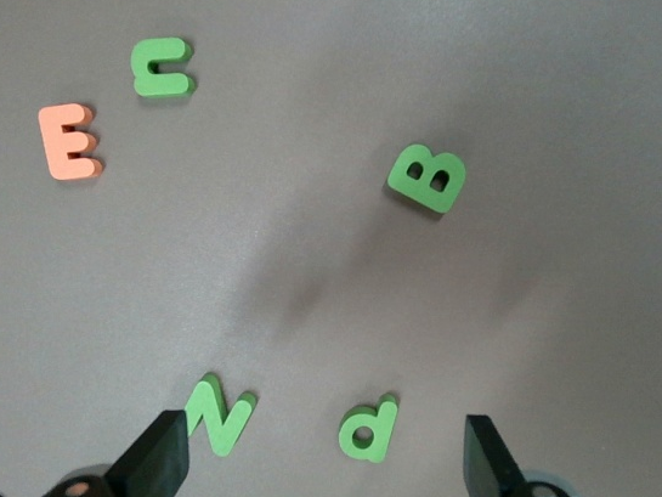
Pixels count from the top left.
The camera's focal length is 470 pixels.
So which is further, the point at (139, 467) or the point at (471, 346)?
the point at (471, 346)
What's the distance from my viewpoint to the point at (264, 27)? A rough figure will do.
210 mm
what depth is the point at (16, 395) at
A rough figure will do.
236 mm
